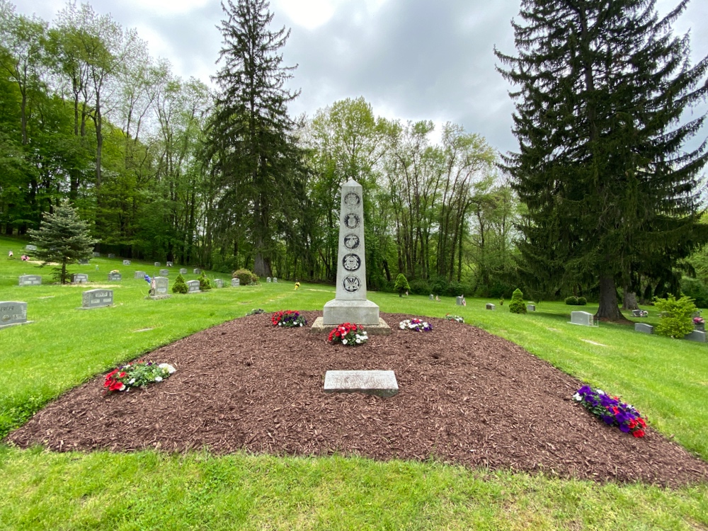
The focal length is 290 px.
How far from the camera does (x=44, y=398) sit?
3184 millimetres

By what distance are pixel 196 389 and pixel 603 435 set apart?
14.2 feet

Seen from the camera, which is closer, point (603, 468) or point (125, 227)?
point (603, 468)

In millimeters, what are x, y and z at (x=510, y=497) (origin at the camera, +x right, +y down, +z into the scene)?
(1132, 1681, 2111)

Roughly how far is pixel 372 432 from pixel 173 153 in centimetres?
3403

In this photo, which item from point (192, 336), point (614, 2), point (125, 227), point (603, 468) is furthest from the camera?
point (125, 227)

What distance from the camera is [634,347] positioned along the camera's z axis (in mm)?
6789

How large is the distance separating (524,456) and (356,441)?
4.79 feet

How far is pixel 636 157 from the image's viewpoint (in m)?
10.4

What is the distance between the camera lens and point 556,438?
8.96ft

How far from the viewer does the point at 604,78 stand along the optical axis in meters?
11.7

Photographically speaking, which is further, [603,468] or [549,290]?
[549,290]

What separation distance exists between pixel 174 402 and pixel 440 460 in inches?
109

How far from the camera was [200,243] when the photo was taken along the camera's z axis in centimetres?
3325

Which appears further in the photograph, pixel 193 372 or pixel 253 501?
pixel 193 372

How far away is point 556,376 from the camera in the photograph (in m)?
4.19

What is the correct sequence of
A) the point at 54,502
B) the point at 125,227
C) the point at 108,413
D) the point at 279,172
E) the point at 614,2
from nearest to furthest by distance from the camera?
the point at 54,502 < the point at 108,413 < the point at 614,2 < the point at 279,172 < the point at 125,227

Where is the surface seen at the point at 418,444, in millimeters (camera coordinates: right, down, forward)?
(585, 1614, 2629)

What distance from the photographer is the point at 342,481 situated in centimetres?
221

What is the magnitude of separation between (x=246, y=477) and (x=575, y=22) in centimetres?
1806

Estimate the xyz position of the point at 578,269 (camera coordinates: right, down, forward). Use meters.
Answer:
(8.87, 0.15, 11.52)

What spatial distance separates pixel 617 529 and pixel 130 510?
3.20 m

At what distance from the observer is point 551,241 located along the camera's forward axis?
12188mm
